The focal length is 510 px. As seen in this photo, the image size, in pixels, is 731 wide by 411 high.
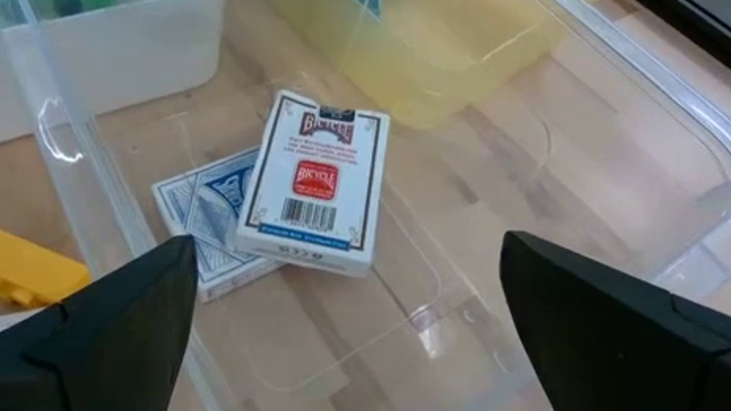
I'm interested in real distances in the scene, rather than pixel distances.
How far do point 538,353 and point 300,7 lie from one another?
325 millimetres

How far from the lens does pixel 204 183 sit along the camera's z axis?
0.880 ft

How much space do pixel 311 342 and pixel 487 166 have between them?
6.41 inches

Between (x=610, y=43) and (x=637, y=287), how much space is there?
0.131 meters

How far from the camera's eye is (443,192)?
1.058ft

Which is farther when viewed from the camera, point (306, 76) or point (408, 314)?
point (306, 76)

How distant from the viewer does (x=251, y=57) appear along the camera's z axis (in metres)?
0.351

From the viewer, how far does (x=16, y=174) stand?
10.72 inches

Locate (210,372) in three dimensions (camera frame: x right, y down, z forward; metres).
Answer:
(-0.072, 0.077, 0.235)

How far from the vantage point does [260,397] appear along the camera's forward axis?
9.53 inches

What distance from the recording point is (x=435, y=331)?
277 millimetres

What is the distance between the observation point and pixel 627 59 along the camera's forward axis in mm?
183

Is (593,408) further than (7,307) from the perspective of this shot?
No

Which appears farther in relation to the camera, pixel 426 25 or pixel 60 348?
pixel 426 25

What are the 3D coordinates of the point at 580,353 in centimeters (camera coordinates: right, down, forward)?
(3.4, 2.4, 8.7)

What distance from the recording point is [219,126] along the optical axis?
1.037 ft

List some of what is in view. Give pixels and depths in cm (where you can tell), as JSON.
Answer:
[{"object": "card pack", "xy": [319, 181], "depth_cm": 26.0}, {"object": "box", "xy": [693, 211]}]

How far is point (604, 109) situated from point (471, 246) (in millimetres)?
167
